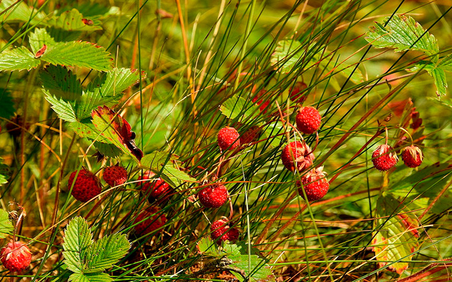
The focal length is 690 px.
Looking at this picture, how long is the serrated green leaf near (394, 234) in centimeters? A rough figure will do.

4

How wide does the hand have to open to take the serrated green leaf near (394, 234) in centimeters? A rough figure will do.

2

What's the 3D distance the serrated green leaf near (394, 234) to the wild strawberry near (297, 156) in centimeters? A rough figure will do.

9

